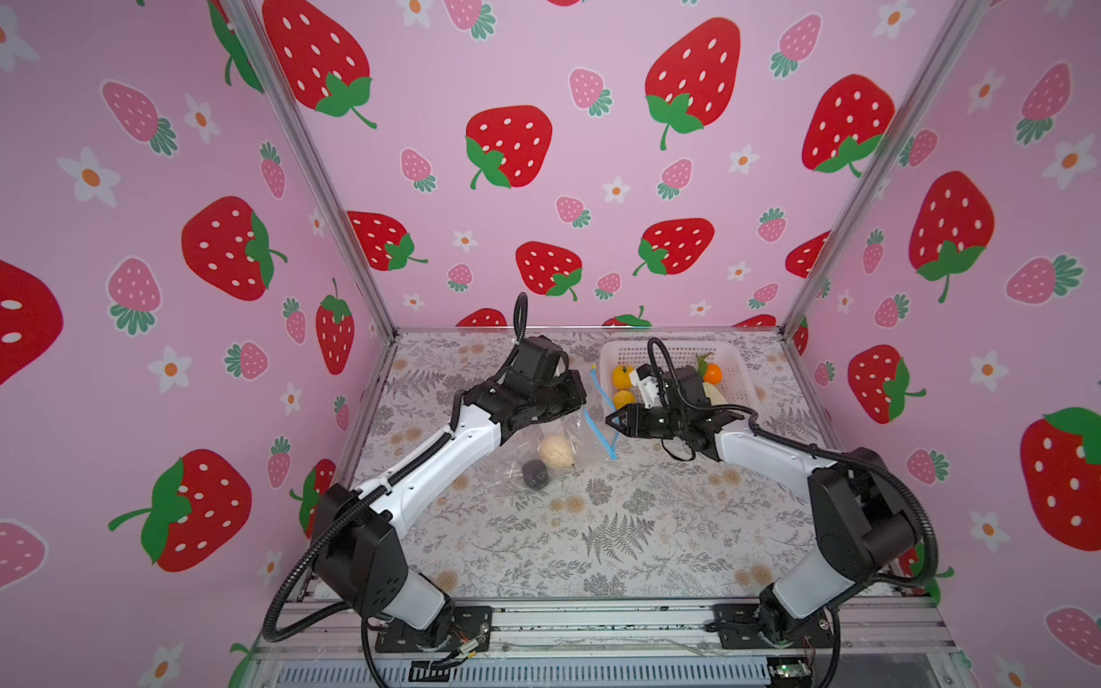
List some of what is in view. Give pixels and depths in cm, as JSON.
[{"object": "green leaf toy", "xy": [703, 366], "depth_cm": 106.7}]
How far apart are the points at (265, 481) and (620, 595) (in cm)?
69.6
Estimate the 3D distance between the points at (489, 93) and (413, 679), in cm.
108.8
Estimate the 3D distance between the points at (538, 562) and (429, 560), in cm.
21.7
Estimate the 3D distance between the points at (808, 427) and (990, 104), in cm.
67.7
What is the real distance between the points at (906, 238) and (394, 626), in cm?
123.7
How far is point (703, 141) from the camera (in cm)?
87.5
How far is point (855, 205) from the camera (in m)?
0.953
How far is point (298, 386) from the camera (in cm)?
85.6
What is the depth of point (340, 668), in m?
0.722
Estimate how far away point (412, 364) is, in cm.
116.2
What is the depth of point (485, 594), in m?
0.797
